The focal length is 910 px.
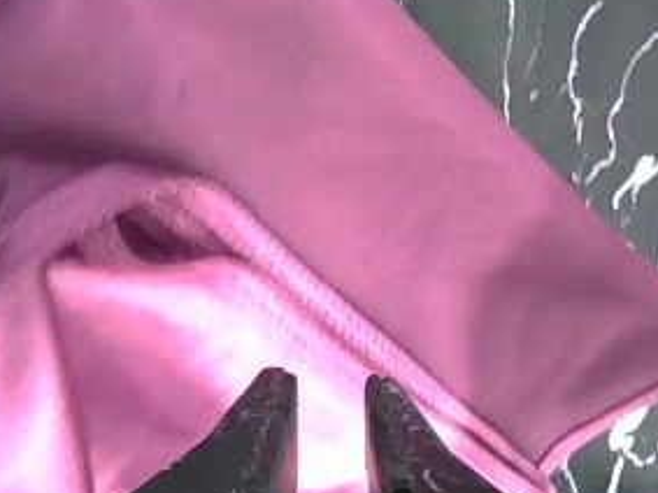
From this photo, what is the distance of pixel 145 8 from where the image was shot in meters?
0.17

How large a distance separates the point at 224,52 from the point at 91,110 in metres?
0.03

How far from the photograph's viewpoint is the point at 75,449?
0.571ft

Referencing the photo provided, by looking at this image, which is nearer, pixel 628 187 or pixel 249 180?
pixel 249 180

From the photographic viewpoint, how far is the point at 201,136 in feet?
0.62

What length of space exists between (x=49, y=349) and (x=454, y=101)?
11.1 centimetres

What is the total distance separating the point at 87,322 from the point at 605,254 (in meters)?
0.16

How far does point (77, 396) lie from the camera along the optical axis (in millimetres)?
178

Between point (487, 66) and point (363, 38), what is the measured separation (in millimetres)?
48

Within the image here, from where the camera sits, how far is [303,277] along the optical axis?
0.22 meters

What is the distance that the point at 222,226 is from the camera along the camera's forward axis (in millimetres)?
196

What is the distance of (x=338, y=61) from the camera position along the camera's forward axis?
0.20 meters

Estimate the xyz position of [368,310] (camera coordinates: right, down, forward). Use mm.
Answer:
(10, 17, 238)

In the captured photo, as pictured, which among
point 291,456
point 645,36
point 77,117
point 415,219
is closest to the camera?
point 291,456

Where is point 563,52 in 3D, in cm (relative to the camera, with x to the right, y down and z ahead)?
(6.4, -5.3, 24.7)

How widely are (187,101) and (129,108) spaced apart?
12mm

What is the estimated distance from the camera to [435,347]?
258 millimetres

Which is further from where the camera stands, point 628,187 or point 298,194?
point 628,187

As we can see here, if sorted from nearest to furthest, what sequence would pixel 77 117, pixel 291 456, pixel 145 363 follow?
pixel 291 456 → pixel 77 117 → pixel 145 363

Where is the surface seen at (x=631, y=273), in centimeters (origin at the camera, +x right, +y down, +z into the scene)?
(9.2, 0.8, 27.4)

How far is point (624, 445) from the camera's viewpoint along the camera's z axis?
1.147 feet

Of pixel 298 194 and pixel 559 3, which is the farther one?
pixel 559 3

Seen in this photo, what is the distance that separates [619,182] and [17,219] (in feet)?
0.63
